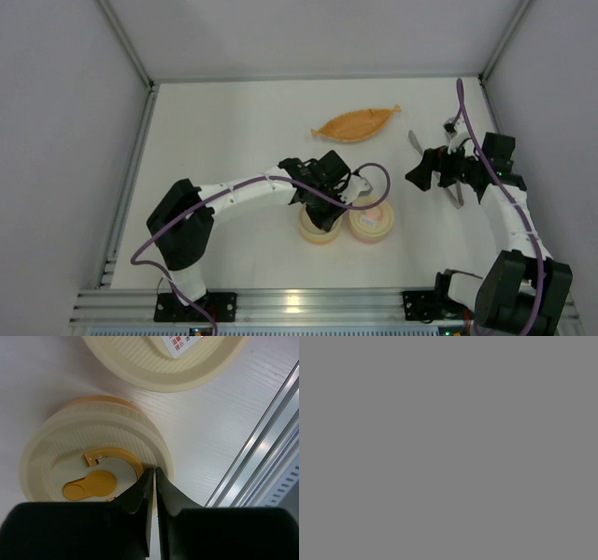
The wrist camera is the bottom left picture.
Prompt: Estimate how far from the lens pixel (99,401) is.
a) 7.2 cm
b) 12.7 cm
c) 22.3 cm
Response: b)

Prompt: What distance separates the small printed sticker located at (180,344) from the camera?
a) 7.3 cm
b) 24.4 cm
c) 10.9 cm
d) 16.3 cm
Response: c)

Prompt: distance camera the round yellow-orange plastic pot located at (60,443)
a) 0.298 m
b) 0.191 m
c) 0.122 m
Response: c)

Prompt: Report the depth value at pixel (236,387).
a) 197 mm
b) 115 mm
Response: a)

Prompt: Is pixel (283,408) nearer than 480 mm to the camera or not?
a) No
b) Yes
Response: b)

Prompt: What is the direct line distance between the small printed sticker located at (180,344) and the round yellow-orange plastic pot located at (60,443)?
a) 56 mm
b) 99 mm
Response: b)

